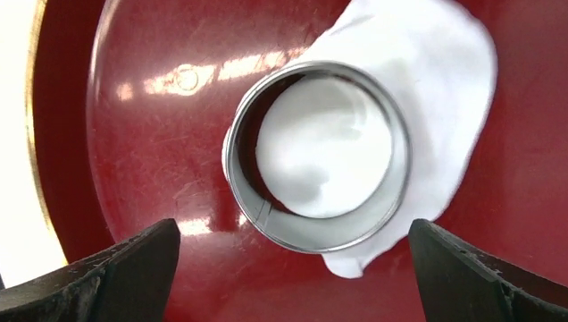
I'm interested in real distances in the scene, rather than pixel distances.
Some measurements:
[request] Distance between pixel (461,220) and pixel (545,227) please
[reply] 41 millimeters
[request] From where this photo was taken, how far away is pixel (461,220)?
[reply] 178 millimeters
[request] Could you estimate how far pixel (545,227) is from the camera?
[reply] 175 millimeters
[request] what's the real distance pixel (207,165) to pixel (351,161)
[reply] 66 millimeters
